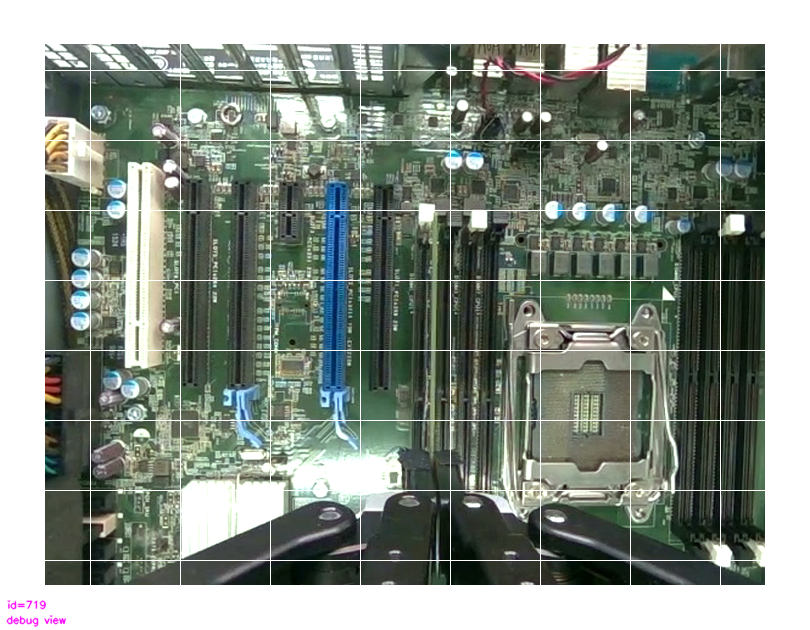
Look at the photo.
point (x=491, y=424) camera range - 22.1 cm.
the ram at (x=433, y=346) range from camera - 21.9 cm.
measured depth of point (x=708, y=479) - 22.3 cm.
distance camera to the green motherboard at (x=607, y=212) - 21.5 cm.
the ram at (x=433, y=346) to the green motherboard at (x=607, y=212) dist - 9.9 cm.
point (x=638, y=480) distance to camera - 22.0 cm.
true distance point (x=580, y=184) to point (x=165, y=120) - 19.2 cm.
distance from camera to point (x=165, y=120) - 21.5 cm.
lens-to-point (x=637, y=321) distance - 22.3 cm.
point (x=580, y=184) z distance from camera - 22.2 cm.
